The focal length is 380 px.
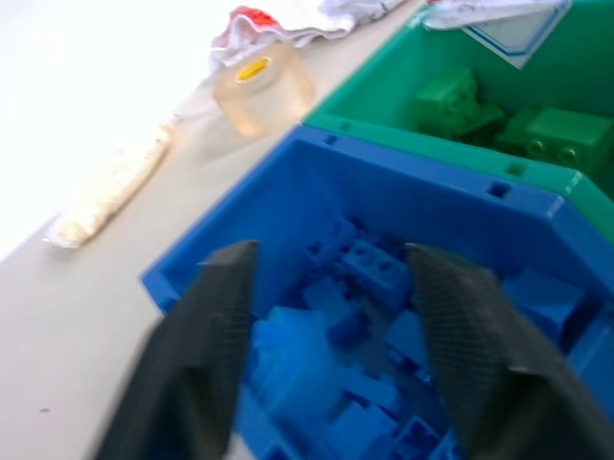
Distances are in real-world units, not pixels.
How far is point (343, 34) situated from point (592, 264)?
1.516ft

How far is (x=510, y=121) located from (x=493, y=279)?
191mm

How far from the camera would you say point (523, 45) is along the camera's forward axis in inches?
8.12

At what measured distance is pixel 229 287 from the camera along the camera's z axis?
7.7 cm

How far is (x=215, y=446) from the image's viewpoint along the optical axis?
0.07 m

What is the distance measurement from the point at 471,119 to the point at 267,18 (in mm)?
385

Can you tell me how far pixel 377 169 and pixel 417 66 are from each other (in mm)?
112

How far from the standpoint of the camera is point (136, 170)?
0.49 metres

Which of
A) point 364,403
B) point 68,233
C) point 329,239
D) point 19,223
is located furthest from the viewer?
point 19,223

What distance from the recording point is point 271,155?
21.8 cm

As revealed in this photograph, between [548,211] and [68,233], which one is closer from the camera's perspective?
[548,211]

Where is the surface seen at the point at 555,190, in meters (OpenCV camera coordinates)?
(0.078, -0.013, 0.117)

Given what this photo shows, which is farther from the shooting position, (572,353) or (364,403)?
(364,403)

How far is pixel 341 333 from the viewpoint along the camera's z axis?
20.6 centimetres

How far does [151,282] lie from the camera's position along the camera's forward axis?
0.20 metres

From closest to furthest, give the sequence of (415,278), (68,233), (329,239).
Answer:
1. (415,278)
2. (329,239)
3. (68,233)

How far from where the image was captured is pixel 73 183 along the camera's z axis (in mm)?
576

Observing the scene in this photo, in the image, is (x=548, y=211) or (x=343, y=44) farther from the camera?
(x=343, y=44)

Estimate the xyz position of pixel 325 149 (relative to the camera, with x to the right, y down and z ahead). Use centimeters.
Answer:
(1.0, -4.4, 20.1)

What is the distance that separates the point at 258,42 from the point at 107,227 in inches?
13.65

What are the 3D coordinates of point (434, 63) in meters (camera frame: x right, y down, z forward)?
(0.083, -0.111, 0.245)

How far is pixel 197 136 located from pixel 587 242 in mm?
519

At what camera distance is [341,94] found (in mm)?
224
